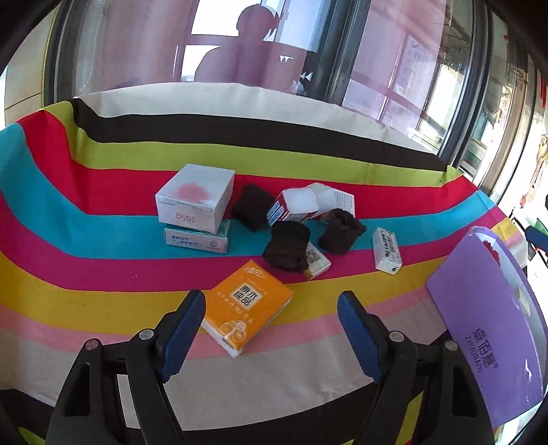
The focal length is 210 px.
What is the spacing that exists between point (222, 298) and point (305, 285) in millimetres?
98

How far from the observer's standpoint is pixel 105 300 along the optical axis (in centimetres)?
15.0

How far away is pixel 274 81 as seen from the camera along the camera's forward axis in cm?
32.6

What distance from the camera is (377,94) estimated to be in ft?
1.29

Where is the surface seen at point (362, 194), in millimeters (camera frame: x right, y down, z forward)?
(165, -74, 347)

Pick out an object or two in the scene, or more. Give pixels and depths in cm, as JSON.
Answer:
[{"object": "orange tissue pack", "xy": [248, 305], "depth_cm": 15.8}, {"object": "red-and-white carton", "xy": [291, 205], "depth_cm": 21.3}, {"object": "teal pack", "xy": [199, 240], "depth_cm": 21.3}, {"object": "small white barcode box", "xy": [387, 250], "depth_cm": 26.2}]

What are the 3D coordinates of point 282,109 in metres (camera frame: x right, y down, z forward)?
(0.018, -0.184, 0.267)

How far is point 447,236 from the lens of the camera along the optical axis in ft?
1.21

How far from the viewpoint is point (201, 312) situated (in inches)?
3.88

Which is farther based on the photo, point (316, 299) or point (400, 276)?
point (400, 276)

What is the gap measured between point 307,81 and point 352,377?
1.358 ft

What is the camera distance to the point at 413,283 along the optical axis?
255 millimetres

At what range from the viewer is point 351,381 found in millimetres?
144

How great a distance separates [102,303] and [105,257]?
59 millimetres

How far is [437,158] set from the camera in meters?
0.37

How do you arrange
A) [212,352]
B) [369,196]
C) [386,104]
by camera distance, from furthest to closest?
[386,104] → [369,196] → [212,352]

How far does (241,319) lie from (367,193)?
0.32 metres

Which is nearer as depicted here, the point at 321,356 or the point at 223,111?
the point at 321,356
